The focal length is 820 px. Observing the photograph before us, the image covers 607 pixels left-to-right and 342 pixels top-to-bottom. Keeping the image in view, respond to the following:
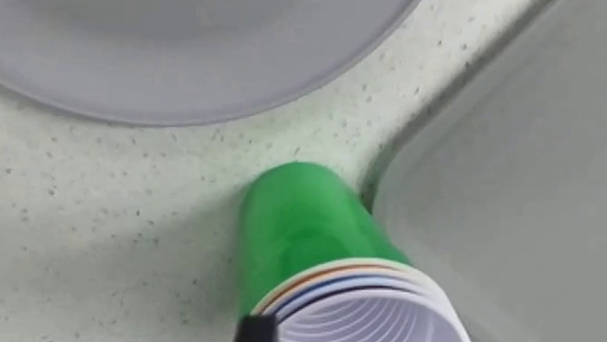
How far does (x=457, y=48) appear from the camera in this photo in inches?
15.78

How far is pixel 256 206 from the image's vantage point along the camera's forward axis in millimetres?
393

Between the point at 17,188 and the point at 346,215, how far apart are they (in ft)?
0.528

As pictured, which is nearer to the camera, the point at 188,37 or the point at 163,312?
the point at 188,37

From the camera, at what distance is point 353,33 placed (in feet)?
1.237

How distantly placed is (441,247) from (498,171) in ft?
0.177

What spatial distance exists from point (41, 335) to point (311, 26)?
8.68 inches

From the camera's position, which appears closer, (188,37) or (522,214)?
(188,37)

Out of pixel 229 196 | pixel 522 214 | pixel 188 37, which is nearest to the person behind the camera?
pixel 188 37

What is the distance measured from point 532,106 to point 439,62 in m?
0.059

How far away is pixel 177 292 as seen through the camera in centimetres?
44.1

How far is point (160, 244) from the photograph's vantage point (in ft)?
1.395

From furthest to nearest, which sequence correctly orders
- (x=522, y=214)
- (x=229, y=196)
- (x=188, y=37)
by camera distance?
(x=522, y=214)
(x=229, y=196)
(x=188, y=37)

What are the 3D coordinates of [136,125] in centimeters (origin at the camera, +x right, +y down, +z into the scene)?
(-7.8, -2.1, 39.2)

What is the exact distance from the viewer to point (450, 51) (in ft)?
1.317

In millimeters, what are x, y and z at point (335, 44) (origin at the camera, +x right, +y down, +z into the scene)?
(15, -57, 378)

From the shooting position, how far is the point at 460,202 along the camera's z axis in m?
0.443

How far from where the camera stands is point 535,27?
1.311 feet

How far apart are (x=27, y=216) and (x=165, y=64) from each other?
4.21 inches

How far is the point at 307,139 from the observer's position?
41.1cm

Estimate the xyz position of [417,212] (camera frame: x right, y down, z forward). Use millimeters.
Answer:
(62, 23, 441)

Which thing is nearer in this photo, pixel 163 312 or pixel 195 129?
pixel 195 129

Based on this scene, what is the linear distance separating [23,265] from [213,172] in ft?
0.353
